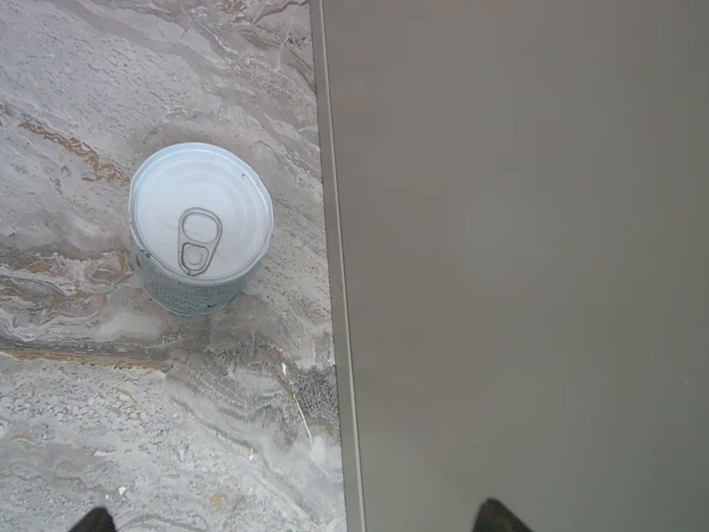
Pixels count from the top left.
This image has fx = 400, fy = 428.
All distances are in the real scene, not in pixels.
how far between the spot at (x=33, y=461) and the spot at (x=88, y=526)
15.7 centimeters.

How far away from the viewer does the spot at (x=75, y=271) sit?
21.7 centimeters.

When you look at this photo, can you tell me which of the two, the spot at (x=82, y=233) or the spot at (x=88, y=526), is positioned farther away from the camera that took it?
The spot at (x=82, y=233).

